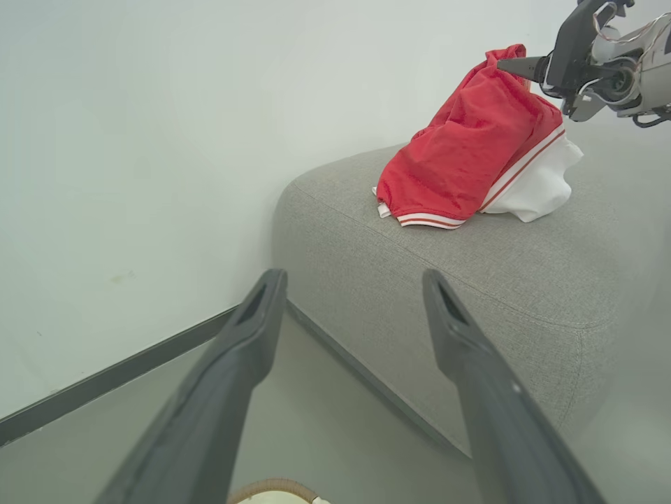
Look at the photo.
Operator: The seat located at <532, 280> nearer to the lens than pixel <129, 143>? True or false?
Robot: true
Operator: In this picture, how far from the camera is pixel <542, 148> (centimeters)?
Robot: 43.0 centimetres
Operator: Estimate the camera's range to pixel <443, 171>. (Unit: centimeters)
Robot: 42.2 centimetres
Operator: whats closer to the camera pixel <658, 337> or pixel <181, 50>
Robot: pixel <181, 50>
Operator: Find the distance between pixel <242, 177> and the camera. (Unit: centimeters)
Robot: 62.7 centimetres
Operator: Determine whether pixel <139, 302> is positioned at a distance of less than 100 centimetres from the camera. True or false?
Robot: true
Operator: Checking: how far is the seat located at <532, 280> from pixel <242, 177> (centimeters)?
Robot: 49.5 centimetres
